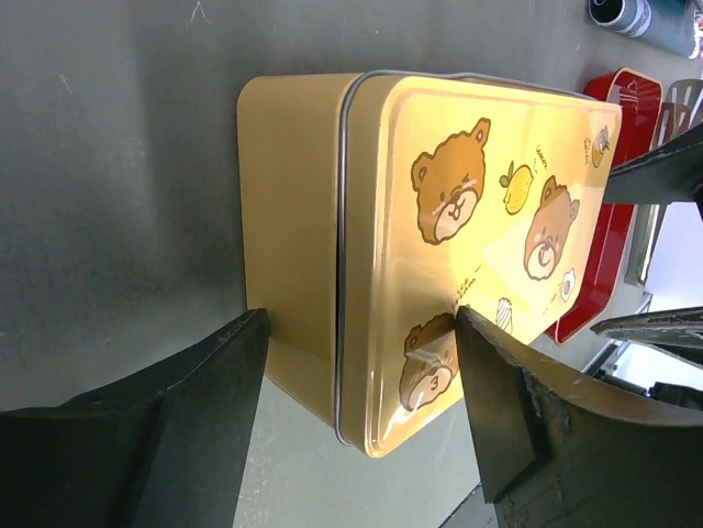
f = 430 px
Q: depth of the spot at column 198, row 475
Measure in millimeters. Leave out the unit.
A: 88
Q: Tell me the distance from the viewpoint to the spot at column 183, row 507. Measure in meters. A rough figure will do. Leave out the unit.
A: 0.08
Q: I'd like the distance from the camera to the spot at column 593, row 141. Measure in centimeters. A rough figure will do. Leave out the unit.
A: 20
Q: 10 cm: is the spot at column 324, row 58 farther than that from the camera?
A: yep
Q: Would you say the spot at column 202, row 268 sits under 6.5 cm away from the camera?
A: nope
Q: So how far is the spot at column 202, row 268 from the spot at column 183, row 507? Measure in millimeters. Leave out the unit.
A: 81
